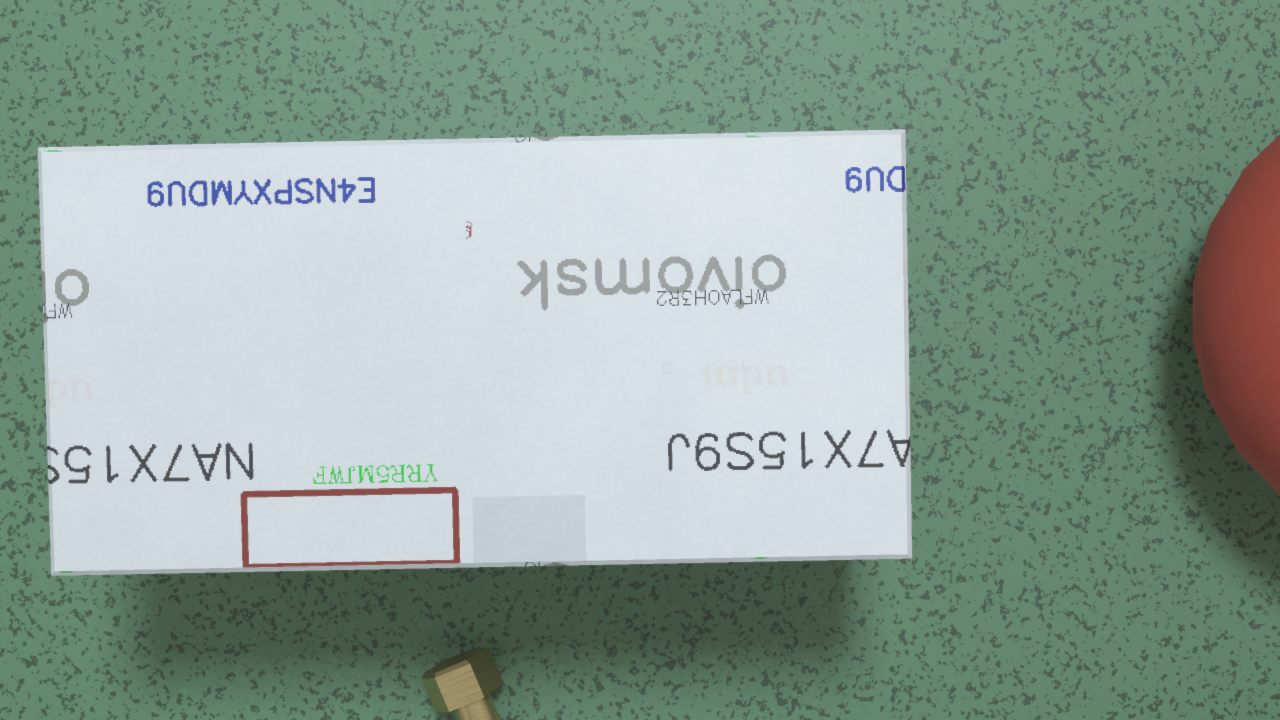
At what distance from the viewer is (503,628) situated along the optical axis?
366mm

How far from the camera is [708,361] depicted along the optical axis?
28.5cm

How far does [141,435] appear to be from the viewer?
0.938 ft

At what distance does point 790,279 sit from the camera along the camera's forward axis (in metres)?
0.285

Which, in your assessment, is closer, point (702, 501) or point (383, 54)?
point (702, 501)

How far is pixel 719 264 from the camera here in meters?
0.285

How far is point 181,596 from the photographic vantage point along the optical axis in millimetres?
366

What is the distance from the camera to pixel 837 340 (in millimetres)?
285

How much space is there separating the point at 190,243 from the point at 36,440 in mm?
100

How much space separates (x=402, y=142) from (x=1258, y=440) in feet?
0.502

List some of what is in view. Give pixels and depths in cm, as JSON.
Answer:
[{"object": "box", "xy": [476, 352], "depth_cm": 28.5}]

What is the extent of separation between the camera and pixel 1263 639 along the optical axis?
366 mm

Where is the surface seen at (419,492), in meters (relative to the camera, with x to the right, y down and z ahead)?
(-0.034, 0.020, 0.286)

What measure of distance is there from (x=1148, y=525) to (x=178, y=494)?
0.188 metres

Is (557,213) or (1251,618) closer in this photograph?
(557,213)

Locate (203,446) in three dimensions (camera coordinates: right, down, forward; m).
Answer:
(-0.067, 0.013, 0.286)

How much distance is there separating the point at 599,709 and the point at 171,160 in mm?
144

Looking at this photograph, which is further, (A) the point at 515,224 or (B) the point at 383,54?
(B) the point at 383,54
